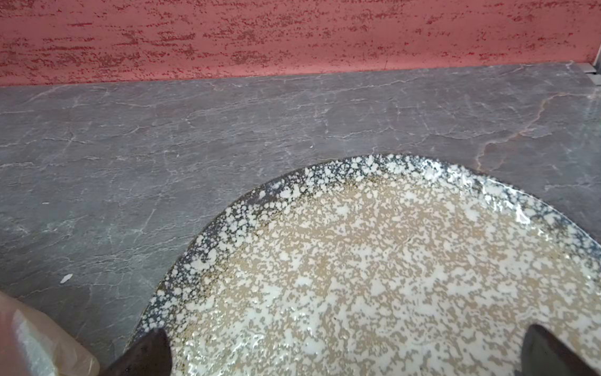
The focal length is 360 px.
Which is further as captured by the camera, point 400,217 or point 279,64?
point 279,64

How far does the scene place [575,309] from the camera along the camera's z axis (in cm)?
18.6

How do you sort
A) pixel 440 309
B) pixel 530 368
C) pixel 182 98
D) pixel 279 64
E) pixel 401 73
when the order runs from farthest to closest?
pixel 279 64
pixel 182 98
pixel 401 73
pixel 440 309
pixel 530 368

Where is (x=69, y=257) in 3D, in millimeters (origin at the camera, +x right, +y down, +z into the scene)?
(-170, 46, 293)

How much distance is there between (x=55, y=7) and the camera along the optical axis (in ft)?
1.599

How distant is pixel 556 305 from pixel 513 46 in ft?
1.109

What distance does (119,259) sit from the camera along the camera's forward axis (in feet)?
0.926

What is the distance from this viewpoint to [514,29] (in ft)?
1.293

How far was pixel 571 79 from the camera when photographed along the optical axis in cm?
34.5

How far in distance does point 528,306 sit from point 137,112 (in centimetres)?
42.3

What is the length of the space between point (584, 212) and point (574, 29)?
10.78 inches

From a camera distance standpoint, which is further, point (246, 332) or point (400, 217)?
point (400, 217)

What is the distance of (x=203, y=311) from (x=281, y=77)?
0.973 feet

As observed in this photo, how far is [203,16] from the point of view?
0.455 metres

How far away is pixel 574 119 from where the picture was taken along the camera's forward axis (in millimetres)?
302

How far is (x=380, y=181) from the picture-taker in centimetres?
27.3

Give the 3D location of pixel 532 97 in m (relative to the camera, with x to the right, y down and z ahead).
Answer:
(0.239, -0.087, 0.336)

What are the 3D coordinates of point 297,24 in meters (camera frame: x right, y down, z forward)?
(-0.003, -0.195, 0.438)

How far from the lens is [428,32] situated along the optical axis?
0.414 m

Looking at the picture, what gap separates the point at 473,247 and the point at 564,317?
58 mm

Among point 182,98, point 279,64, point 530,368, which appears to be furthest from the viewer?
point 279,64

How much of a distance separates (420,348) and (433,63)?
0.358 metres

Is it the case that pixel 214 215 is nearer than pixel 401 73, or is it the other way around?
pixel 214 215
